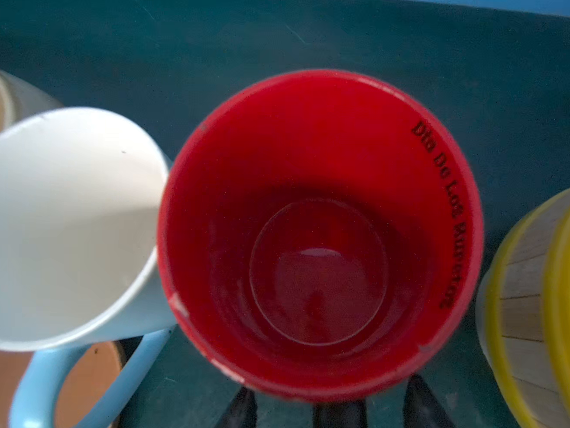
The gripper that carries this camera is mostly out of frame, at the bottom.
1. how far r the fingers from the mug seen at (43, 251)
A. 12.4 cm
B. 6.0 cm
C. 25.6 cm
D. 52.6 cm
A
